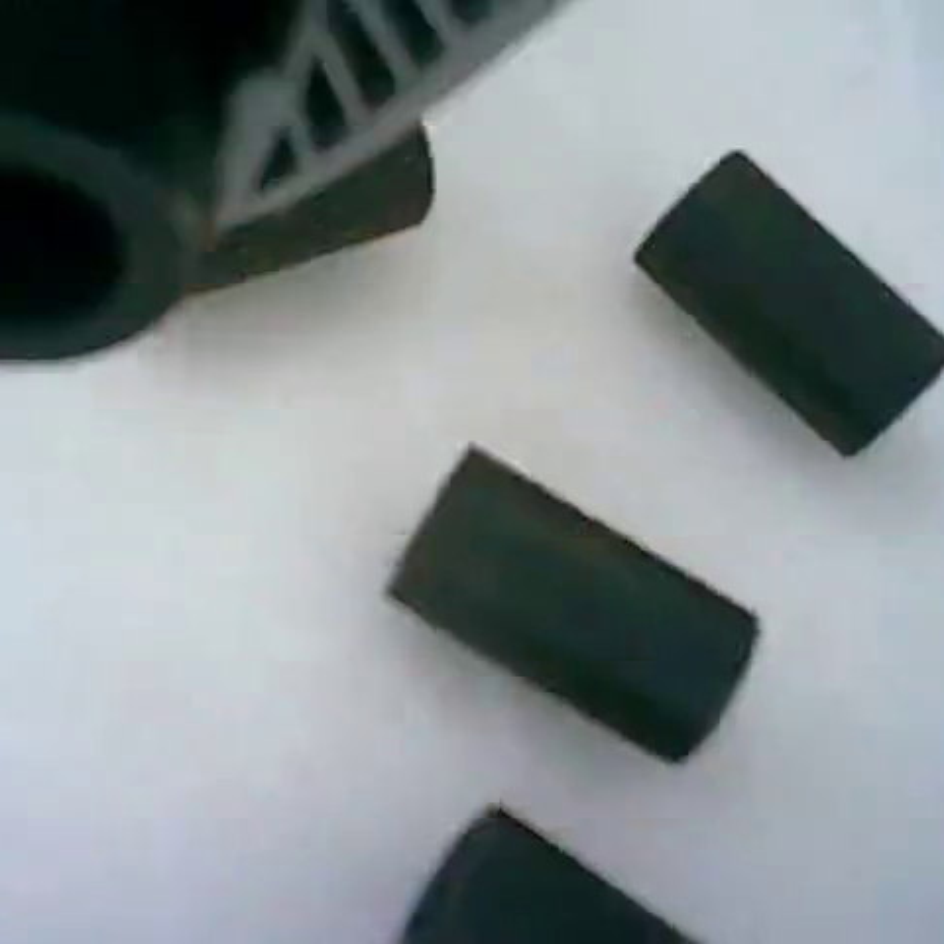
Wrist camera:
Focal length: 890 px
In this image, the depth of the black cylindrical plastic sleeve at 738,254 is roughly 17.1 cm.
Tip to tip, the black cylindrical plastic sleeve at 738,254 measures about 5.9 cm.
